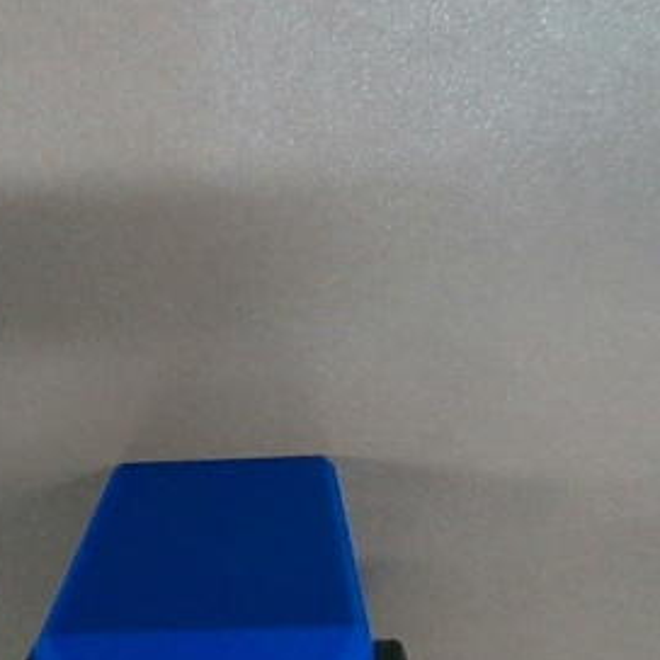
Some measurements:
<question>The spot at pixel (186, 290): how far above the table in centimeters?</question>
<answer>0.0</answer>
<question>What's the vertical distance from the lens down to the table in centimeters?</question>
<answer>17.6</answer>
